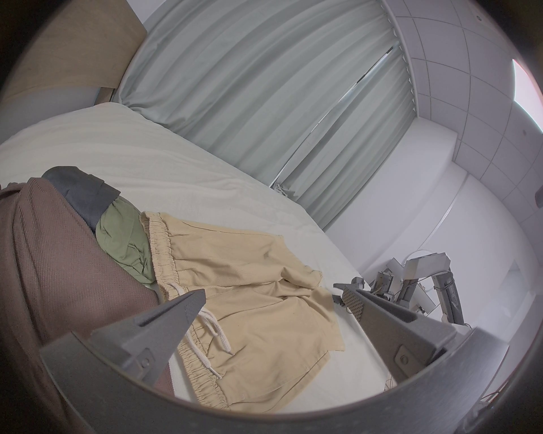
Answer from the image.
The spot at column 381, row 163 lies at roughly 184.8 centimeters from the camera.
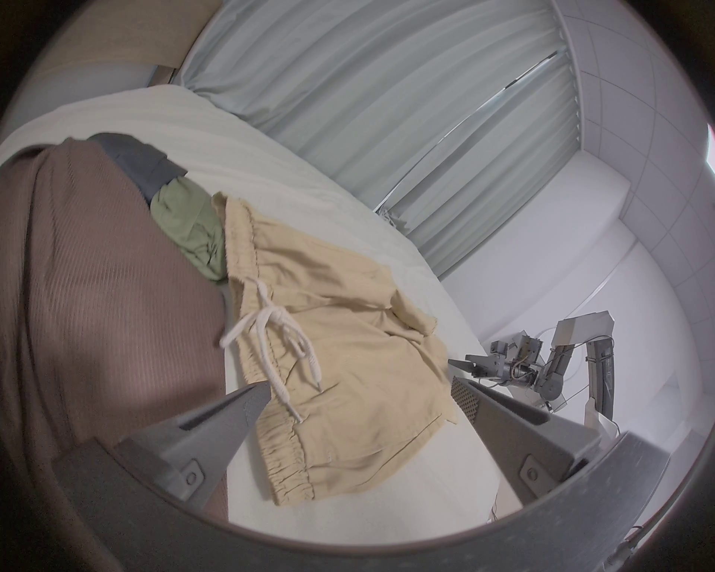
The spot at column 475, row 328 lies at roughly 196.2 centimeters from the camera.
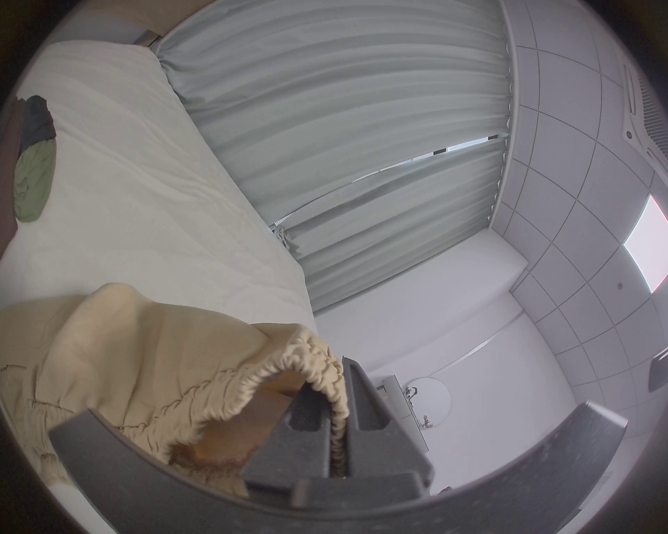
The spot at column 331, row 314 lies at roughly 219.6 centimeters from the camera.
